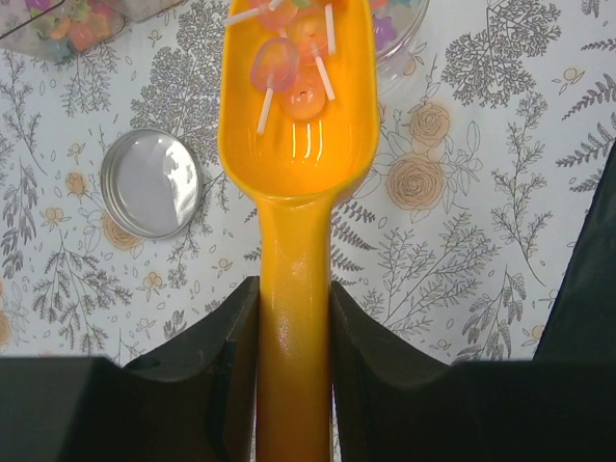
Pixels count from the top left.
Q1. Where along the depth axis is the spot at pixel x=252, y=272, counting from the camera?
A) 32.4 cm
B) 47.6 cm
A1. A

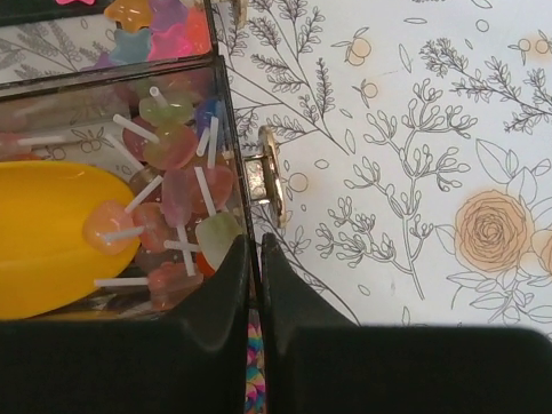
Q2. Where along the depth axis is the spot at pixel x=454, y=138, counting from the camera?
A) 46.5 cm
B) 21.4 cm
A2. B

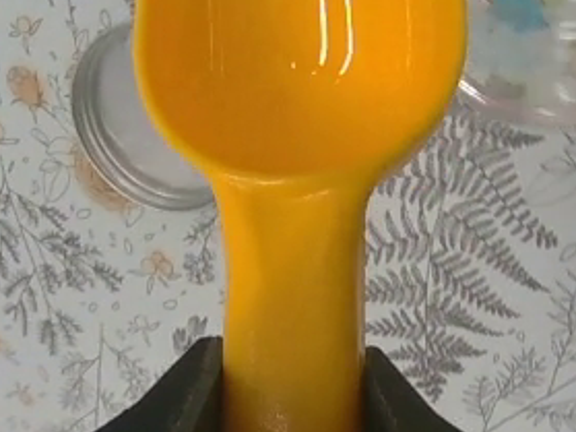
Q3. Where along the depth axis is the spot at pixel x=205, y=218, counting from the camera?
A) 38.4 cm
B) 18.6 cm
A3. A

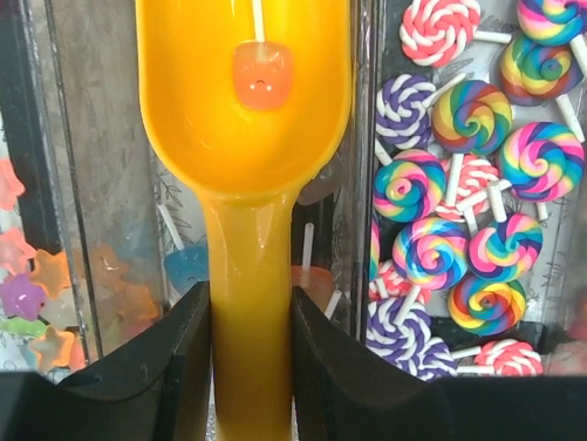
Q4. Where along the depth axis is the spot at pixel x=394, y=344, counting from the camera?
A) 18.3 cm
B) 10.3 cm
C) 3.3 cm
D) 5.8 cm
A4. A

